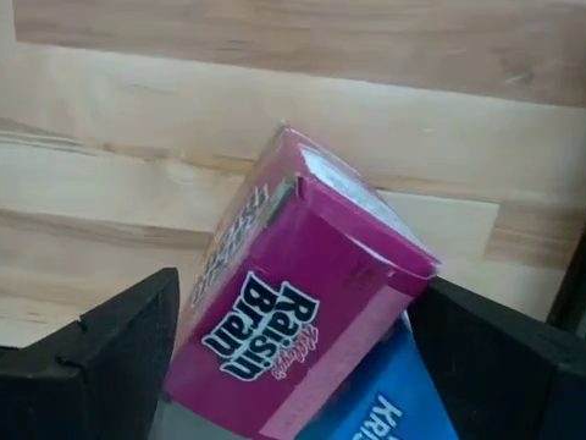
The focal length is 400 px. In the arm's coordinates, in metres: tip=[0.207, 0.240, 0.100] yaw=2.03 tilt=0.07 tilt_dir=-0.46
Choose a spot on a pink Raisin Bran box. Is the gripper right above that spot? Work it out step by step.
Pink Raisin Bran box: at (320, 267)
Spot straight below the gripper: (297, 288)
Offset right in the image ≈ 0.004 m
Offset up in the image ≈ 0.013 m
Image right, in the arm's axes = (cos(yaw), sin(yaw)) = (cos(2.03), sin(2.03)) = (-0.443, 0.896)
Image up, in the arm's axes = (-sin(yaw), cos(yaw)) = (-0.896, -0.443)
Move = offset right × image right + offset up × image up = 0.004 × (-0.443, 0.896) + 0.013 × (-0.896, -0.443) = (-0.013, -0.002) m
New position = tip + move = (0.207, 0.240) + (-0.013, -0.002) = (0.194, 0.238) m
Distance to move = √((-0.013)² + (-0.002)²) = 0.013 m
Lined up (within 0.02 m)? 0.013 < 0.02, so yes
